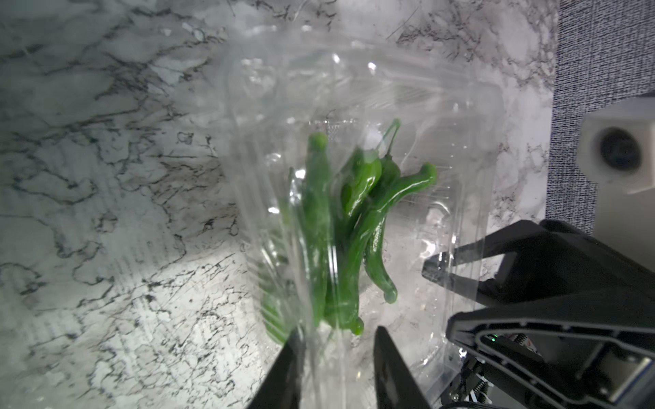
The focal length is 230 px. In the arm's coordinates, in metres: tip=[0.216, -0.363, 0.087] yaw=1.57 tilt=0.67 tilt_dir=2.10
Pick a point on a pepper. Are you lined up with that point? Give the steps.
Pepper: pixel (390, 196)
Spot straight below the gripper: (274, 275)
Offset right in the image ≈ 0.056 m
Offset up in the image ≈ 0.049 m
Image right, in the arm's axes = (cos(yaw), sin(yaw)) = (cos(1.57), sin(1.57)) = (0.001, 1.000)
Image up, in the arm's axes = (-sin(yaw), cos(yaw)) = (-1.000, 0.001)
Move = offset right × image right + offset up × image up = 0.056 × (0.001, 1.000) + 0.049 × (-1.000, 0.001) = (-0.049, 0.056) m
Goal = tip + move = (0.216, -0.363) + (-0.049, 0.056) = (0.167, -0.307) m
Distance to move = √((-0.049)² + 0.056²) = 0.074 m
Lined up (within 0.02 m)? 0.074 ≥ 0.02, so no
